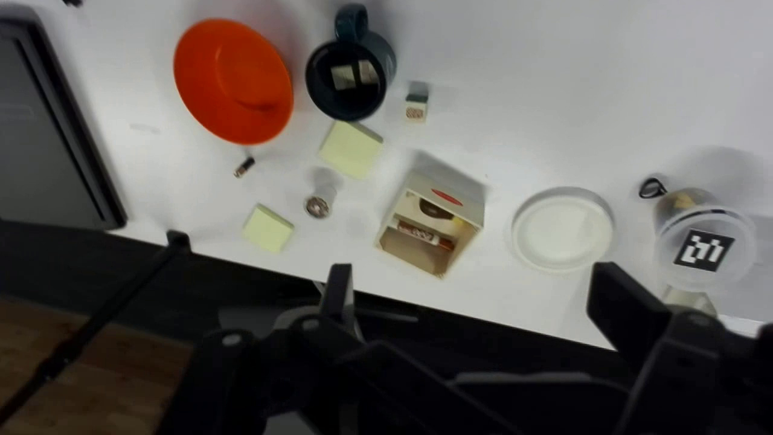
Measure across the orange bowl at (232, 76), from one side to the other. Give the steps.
Actual span ≈ 15.4 cm
Edges: (189, 111), (276, 52)
Apparent span = sqrt((276 - 189)^2 + (111 - 52)^2) = 105 px
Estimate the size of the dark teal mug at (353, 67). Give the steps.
Actual span ≈ 11.8 cm
Edges: (326, 113), (374, 32)
Apparent span = sqrt((374 - 326)^2 + (113 - 32)^2) = 94 px
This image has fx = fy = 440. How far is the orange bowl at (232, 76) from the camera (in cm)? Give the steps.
Distance from the camera = focal length * actual span / apparent span = 440 * 15.4 / 105 = 64.5 cm
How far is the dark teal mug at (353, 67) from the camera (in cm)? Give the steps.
Distance from the camera = focal length * actual span / apparent span = 440 * 11.8 / 94 = 55.2 cm
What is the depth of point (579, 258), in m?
0.711
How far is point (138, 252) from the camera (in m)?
2.192
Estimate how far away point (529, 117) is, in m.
0.609
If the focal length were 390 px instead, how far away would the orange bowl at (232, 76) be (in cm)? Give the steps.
Distance from the camera = focal length * actual span / apparent span = 390 * 15.4 / 105 = 57.2 cm
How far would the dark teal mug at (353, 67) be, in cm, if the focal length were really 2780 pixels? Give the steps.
Distance from the camera = focal length * actual span / apparent span = 2780 * 11.8 / 94 = 349.0 cm
